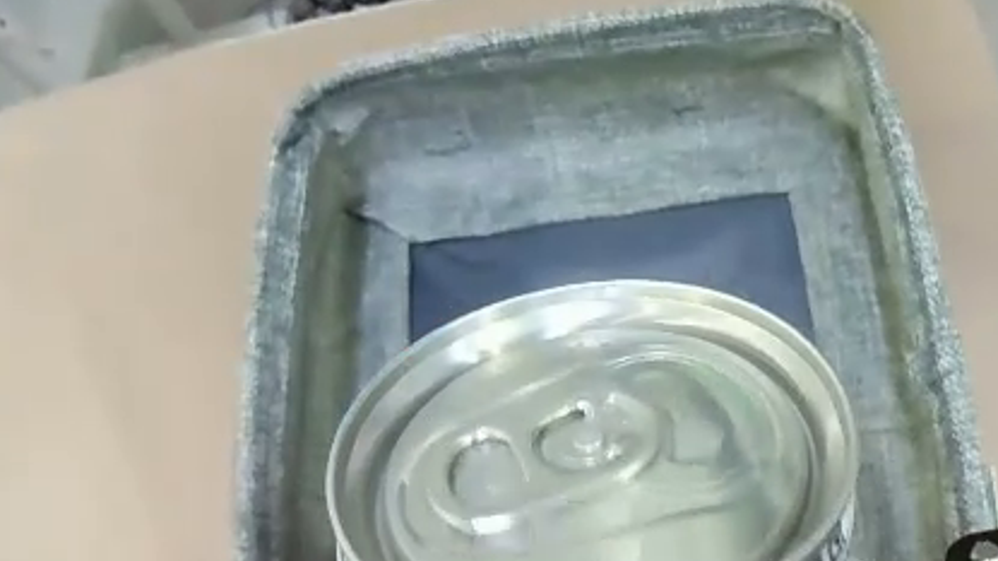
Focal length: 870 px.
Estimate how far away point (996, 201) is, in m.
0.338
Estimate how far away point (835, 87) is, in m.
0.315
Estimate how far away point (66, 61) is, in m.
1.578
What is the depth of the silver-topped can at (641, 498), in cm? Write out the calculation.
Real span ≈ 6.0 cm
Endpoints: (337, 551), (856, 461)
Span in pixels = √((856 − 337)² + (551 − 461)²) = 527 px
Distance from the camera = focal length × real span ÷ span in pixels = 870 × 6.0 ÷ 527 = 9.9 cm
